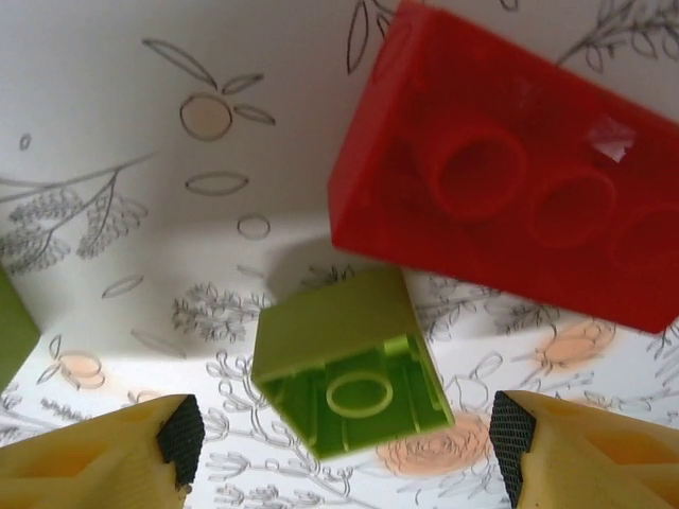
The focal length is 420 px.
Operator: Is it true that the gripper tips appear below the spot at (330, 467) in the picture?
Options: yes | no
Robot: no
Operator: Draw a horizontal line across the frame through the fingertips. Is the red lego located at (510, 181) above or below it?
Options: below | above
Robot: above
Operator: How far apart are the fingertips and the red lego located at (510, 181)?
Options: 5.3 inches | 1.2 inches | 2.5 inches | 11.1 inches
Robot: 2.5 inches
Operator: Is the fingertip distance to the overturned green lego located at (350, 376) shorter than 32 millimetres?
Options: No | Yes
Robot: Yes
